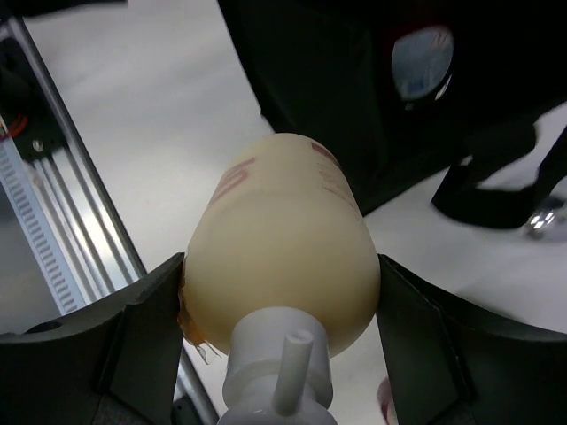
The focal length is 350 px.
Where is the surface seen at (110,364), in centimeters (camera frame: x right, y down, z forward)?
(-3.9, 3.3, 7.6)

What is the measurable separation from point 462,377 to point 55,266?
582 mm

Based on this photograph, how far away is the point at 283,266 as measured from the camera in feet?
0.339

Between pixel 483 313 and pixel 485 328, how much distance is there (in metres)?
0.014

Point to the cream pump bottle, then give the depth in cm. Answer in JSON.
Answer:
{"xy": [283, 257], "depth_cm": 10.4}

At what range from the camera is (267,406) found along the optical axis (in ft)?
0.243

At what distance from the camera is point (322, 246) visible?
0.352 feet

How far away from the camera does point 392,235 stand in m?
0.480

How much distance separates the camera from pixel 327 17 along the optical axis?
8.46 inches

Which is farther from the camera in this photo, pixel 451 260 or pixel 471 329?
pixel 451 260

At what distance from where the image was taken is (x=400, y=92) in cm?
42.7

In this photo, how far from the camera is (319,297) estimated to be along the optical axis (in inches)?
4.10

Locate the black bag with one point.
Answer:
[345,80]

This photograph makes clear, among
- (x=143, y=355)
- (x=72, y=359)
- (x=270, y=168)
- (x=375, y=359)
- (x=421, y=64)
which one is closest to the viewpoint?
(x=72, y=359)

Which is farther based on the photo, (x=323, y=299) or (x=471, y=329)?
(x=323, y=299)

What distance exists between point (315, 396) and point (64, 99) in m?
0.607

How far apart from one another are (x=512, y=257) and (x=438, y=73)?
26.5cm

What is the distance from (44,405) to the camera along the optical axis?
0.060 metres

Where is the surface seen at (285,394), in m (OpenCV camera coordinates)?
(0.000, 0.038, 0.073)
